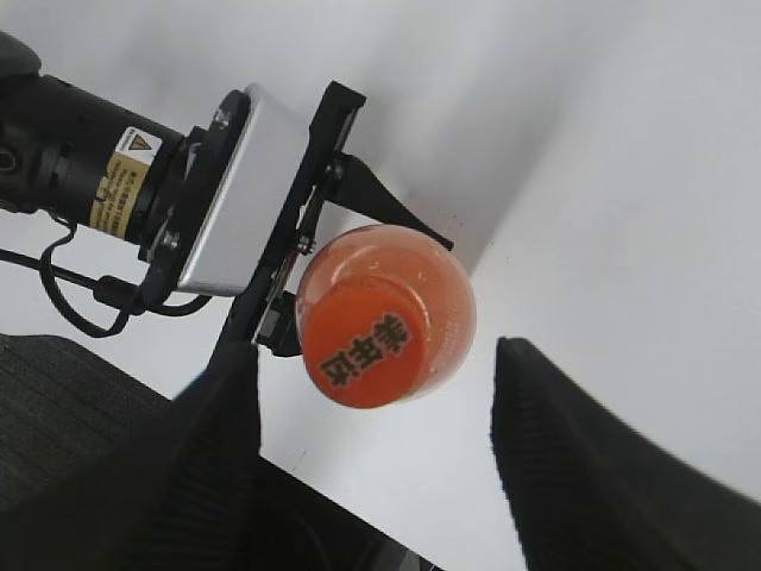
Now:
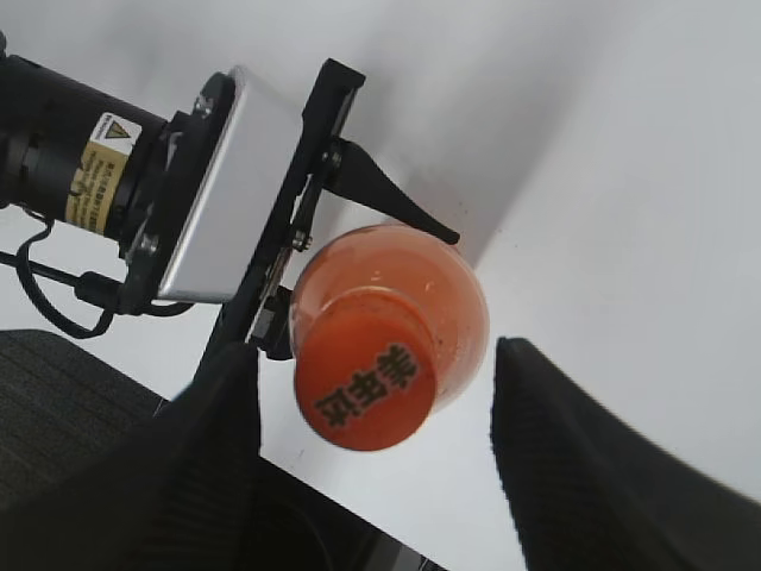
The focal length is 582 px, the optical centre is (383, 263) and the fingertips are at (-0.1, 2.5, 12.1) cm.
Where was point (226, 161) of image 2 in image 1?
[241, 167]
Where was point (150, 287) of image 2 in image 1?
[171, 277]
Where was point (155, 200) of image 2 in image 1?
[175, 203]
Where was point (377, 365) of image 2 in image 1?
[374, 332]
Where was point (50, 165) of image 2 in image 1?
[78, 173]
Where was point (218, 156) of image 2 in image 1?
[234, 162]
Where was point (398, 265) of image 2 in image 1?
[394, 257]
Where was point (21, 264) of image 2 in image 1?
[45, 266]
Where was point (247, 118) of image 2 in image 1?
[261, 130]
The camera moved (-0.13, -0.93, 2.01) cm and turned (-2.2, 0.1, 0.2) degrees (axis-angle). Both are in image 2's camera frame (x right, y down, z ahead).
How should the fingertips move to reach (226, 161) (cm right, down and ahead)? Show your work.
Same point in image 1: (241, 167)
Lens distortion: small
Without the rotation = (241, 167) rotated by (2.2, -0.1, -0.2) degrees = (239, 144)
Disparity in y = 144 - 161 = -17 px
Pixels from centre = 144 - 263 = -119 px
Depth = (focal length × move down - pixels from centre × move ahead) / disparity = (582 × (-0.93) - (-119) × 2.01) / (-17) = (-541.26 - (-239.19)) / (-17) = -302.07 / (-17) = 17.8 cm
Right of the camera = (x - centre x) × depth / focal length = (226 - 383) × 17.8 / 582 = -4.8 cm
Down from the camera = (y - centre y) × depth / focal length = (161 - 263) × 17.8 / 582 = -3.1 cm
From the fingertips = (right, down, depth) - fingertips = (-4.8, -3.1, 17.8) - (-0.1, 2.5, 12.1) = (-4.7, -5.6, 5.7) cm
If I closed now, would that point be between the fingertips? no
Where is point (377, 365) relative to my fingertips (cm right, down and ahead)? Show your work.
Same point in image 1: (374, 332)
Lens distortion: small
Without the rotation = (374, 332) rotated by (2.2, -0.1, -0.2) degrees = (373, 309)
Disparity in y = 309 - 365 = -56 px
Pixels from centre = 309 - 263 = 46 px
Depth = (focal length × move down - pixels from centre × move ahead) / disparity = (582 × (-0.93) - 46 × 2.01) / (-56) = (-541.26 - 92.46) / (-56) = -633.72 / (-56) = 11.3 cm
Right of the camera = (x - centre x) × depth / focal length = (377 - 383) × 11.3 / 582 = -0.1 cm
Down from the camera = (y - centre y) × depth / focal length = (365 - 263) × 11.3 / 582 = 2.0 cm
From the fingertips = (right, down, depth) - fingertips = (-0.1, 2.0, 11.3) - (-0.1, 2.5, 12.1) = (0.0, -0.5, -0.8) cm
If I closed now, would that point be between the fingertips? yes
